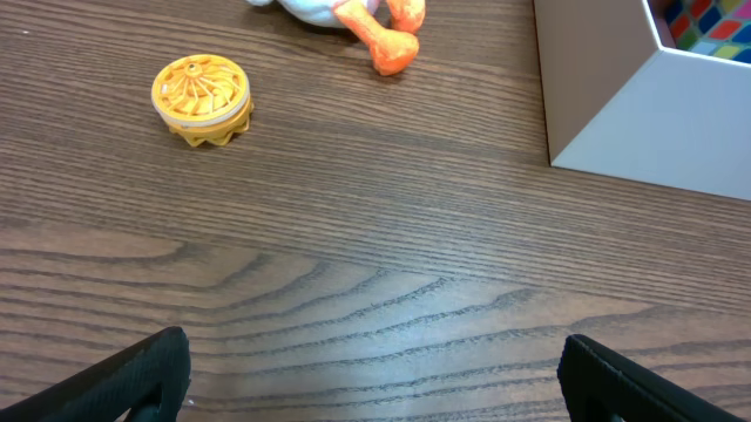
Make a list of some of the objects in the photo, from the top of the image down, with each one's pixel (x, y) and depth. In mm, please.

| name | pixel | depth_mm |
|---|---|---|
| yellow plastic gear toy | [201, 99] | 201 |
| white box | [620, 102] | 192 |

